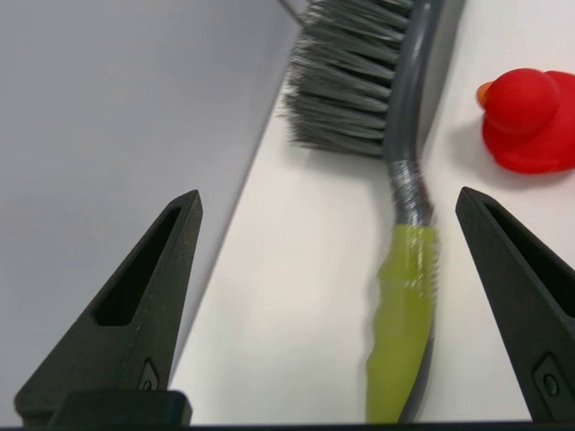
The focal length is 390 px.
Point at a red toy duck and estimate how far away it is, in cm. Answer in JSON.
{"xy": [550, 120], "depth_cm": 16.6}
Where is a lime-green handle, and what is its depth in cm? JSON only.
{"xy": [406, 298], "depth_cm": 18.8}
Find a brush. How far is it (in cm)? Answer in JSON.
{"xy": [374, 43], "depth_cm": 20.4}
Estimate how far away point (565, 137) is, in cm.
16.6
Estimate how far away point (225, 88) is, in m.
0.260
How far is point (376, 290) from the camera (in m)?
0.226
